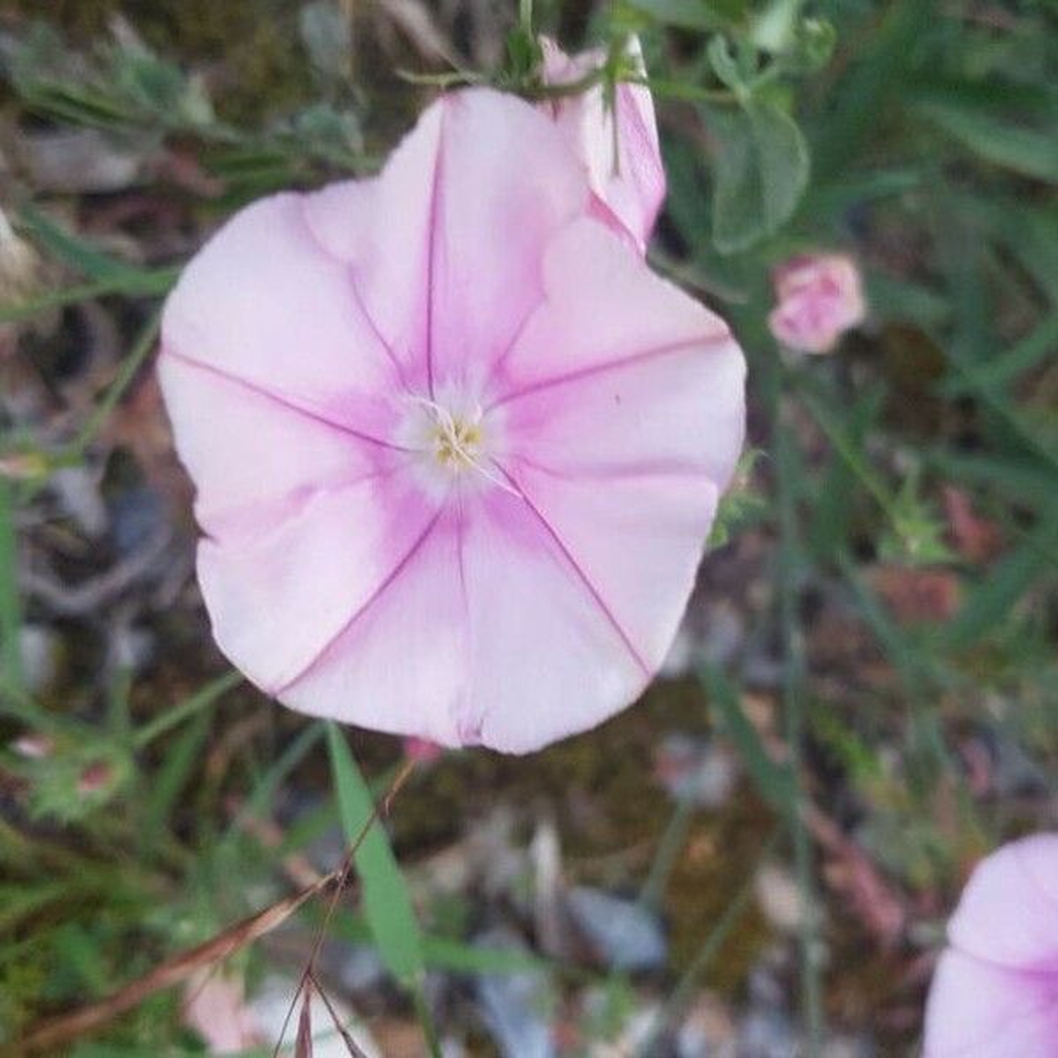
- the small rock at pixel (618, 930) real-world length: 11 mm.
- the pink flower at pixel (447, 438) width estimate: 37 mm.
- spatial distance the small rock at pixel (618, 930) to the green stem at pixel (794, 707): 33 mm.
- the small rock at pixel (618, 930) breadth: 6 mm.
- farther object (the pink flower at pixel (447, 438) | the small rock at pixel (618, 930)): The small rock.
